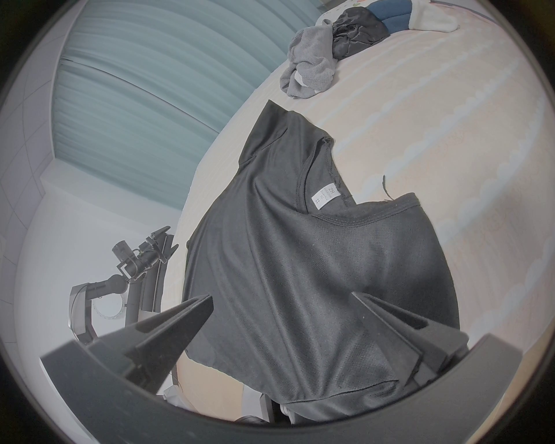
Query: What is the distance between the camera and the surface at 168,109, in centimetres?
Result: 108.2 centimetres
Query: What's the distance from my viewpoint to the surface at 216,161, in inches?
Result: 28.5 inches
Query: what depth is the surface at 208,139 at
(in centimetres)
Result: 148.1 centimetres
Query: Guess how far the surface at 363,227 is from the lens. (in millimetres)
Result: 125 millimetres
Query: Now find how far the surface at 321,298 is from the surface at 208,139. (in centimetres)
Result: 187.5 centimetres
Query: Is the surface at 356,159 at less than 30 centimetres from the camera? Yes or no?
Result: yes
